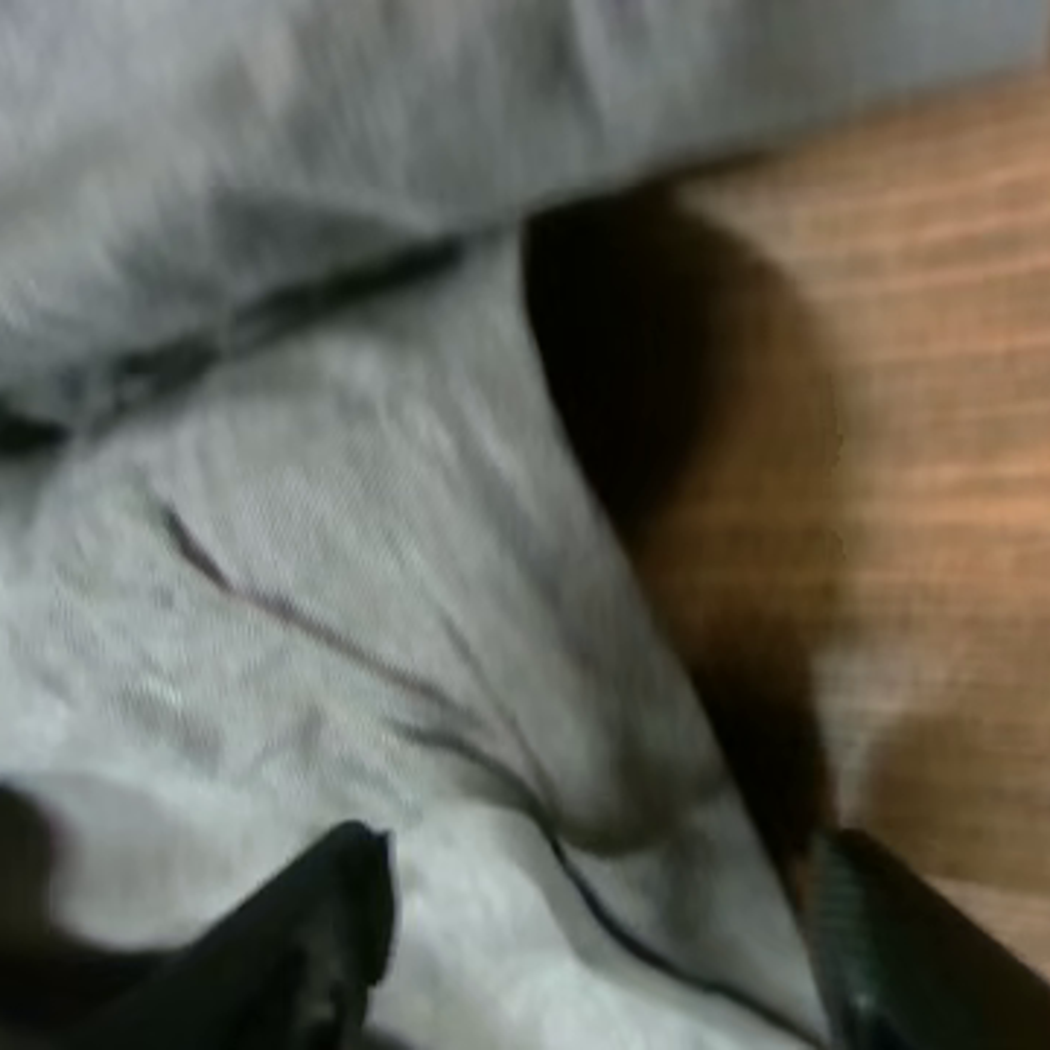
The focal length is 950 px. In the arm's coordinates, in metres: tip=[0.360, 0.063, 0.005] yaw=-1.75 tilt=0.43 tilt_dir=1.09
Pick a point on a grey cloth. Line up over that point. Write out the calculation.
Grey cloth: at (217, 681)
Where the gripper would land: (629, 826)
Error right in the image ≈ -0.047 m
Error up in the image ≈ 0.011 m
Image right, in the arm's axes = (cos(yaw), sin(yaw)) = (cos(-1.75), sin(-1.75)) = (-0.178, -0.984)
Image up, in the arm's axes = (-sin(yaw), cos(yaw)) = (0.984, -0.178)
Move = error right × image right + error up × image up = -0.047 × (-0.178, -0.984) + 0.011 × (0.984, -0.178) = (0.019, 0.044) m
Target = tip + move = (0.360, 0.063) + (0.019, 0.044) = (0.379, 0.107) m
Distance to move = √(0.019² + 0.044²) = 0.048 m
Already lined up (within 0.02 m)? 0.048 ≥ 0.02, so no
